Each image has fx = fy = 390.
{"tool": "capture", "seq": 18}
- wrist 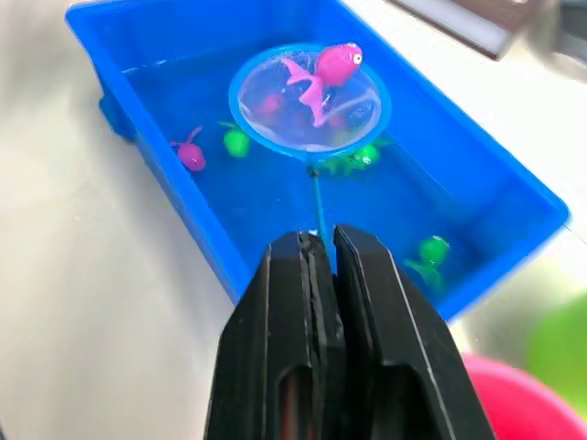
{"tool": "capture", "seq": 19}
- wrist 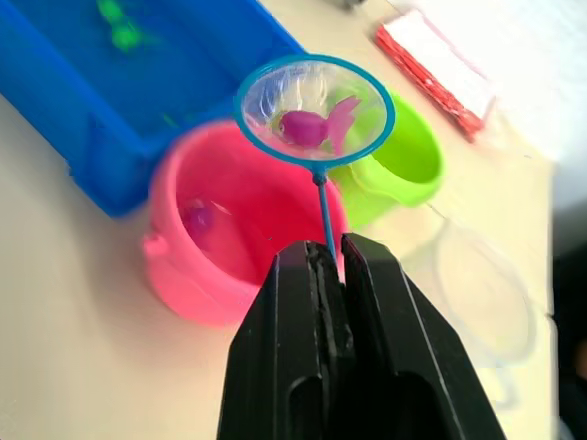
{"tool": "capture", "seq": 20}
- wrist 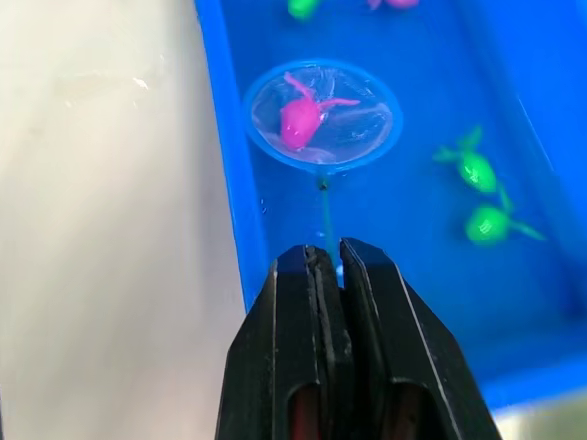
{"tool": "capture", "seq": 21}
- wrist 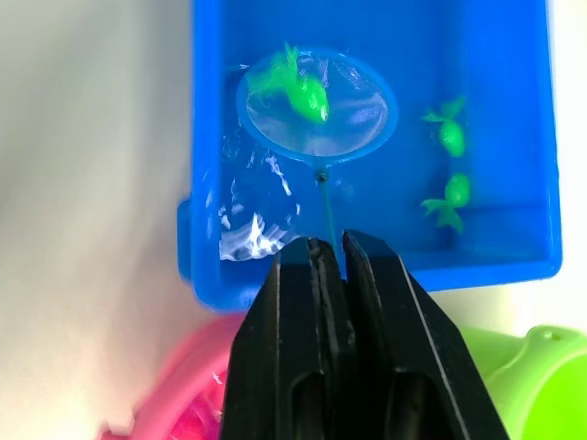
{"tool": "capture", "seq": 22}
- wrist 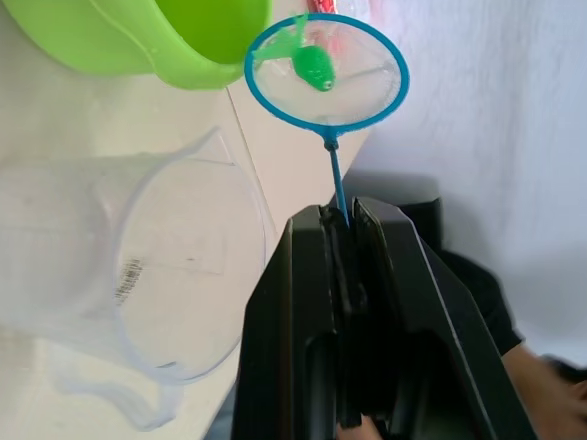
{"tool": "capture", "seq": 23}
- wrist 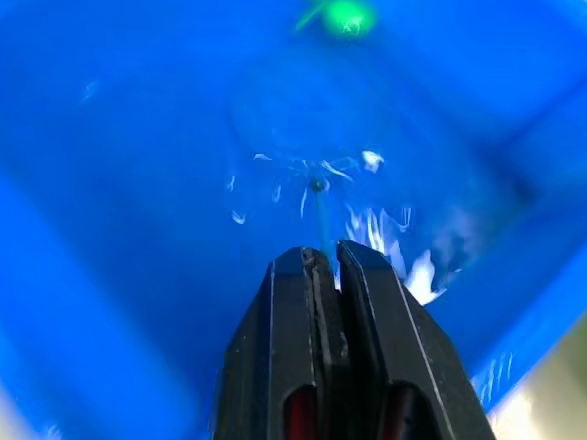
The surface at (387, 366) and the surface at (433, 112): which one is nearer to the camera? the surface at (387, 366)
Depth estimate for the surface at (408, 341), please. ~0.060 m
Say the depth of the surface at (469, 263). ~0.150 m
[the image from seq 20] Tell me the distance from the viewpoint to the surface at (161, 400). ~0.176 m
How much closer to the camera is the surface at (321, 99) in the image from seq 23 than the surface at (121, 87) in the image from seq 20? 0.064 m
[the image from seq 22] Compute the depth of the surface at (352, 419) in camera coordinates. ~0.065 m
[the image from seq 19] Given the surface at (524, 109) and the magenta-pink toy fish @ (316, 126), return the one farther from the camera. the surface at (524, 109)
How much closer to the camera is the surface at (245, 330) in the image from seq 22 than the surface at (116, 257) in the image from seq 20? 0.138 m
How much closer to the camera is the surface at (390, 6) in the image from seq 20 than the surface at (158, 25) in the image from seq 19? 0.104 m
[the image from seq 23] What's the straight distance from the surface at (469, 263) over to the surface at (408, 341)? ~0.103 m
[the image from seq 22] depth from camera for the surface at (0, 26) ~0.189 m
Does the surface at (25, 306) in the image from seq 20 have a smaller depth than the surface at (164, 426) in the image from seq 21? no
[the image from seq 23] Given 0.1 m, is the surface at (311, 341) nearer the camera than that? yes
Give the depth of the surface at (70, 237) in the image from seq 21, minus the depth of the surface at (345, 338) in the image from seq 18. 0.126 m
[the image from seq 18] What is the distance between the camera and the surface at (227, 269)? ~0.186 m
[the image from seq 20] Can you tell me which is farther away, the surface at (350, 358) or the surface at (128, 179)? the surface at (128, 179)
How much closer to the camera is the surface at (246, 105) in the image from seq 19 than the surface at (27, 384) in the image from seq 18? 0.034 m
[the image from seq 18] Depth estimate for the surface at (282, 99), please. ~0.170 m
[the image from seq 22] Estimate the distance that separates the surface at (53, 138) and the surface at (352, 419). ~0.225 m
